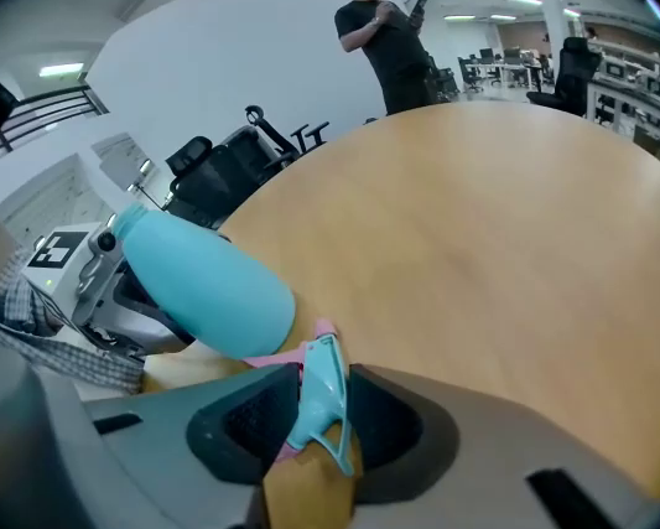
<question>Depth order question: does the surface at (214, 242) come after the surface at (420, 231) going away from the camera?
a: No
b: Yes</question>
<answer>a: No</answer>
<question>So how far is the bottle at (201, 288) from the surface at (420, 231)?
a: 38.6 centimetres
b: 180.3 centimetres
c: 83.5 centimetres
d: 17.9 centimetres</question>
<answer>d: 17.9 centimetres</answer>
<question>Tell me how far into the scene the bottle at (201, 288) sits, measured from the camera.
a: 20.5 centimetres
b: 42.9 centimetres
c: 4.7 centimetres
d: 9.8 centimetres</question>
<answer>d: 9.8 centimetres</answer>
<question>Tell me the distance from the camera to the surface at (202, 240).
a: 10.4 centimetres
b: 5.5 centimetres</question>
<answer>a: 10.4 centimetres</answer>
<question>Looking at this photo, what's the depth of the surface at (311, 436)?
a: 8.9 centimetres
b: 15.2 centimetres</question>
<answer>a: 8.9 centimetres</answer>
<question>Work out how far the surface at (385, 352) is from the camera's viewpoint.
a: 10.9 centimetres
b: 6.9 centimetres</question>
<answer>a: 10.9 centimetres</answer>
